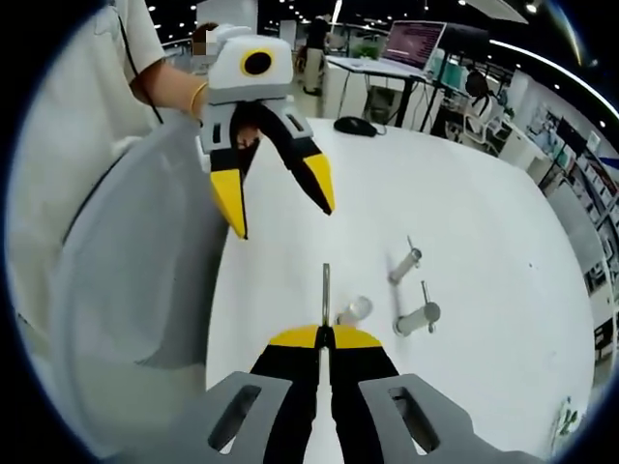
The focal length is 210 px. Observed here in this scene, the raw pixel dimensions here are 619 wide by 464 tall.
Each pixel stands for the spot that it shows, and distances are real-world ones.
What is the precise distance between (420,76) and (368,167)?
41.6cm

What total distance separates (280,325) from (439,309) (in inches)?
6.26

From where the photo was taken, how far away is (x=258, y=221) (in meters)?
0.28

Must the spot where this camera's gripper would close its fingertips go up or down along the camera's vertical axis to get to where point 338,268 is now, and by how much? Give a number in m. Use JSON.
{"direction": "up", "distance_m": 0.023}

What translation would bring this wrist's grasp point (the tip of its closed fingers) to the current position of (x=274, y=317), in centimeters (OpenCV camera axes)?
(-5.2, 2.5, 8.0)

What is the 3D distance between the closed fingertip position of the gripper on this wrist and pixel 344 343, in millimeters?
41

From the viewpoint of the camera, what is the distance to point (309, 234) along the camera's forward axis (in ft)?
0.90

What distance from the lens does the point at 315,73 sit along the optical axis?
8.854 feet

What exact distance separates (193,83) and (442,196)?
46.1cm

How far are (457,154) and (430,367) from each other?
1.943 ft

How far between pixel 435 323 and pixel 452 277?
0.253 feet

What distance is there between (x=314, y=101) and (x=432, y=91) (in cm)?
186.1

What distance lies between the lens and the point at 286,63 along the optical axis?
0.419 ft

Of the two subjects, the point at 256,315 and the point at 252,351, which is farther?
the point at 256,315

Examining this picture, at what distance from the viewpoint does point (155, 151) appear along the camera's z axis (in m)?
0.18

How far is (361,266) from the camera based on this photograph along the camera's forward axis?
0.25 m

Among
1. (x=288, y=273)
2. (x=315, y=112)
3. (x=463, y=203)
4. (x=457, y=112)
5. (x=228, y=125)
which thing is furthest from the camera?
(x=315, y=112)

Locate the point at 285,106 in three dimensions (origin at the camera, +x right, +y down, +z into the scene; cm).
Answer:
(-3.1, -12.2, 16.4)

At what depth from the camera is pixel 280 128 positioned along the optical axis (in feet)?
0.53

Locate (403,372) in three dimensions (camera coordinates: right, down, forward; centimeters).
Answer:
(9.2, 14.7, 17.3)

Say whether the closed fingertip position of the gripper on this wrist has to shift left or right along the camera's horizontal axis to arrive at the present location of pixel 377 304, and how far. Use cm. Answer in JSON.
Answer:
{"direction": "right", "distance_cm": 6.4}

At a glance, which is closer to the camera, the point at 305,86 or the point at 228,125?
the point at 228,125

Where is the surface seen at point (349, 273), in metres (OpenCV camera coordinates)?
(0.037, 0.044, 0.243)

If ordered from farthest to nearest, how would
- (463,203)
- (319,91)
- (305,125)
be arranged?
(319,91) > (463,203) > (305,125)

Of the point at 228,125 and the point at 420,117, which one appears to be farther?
the point at 420,117

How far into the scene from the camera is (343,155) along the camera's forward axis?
39.9 cm

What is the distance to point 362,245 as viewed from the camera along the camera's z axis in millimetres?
269
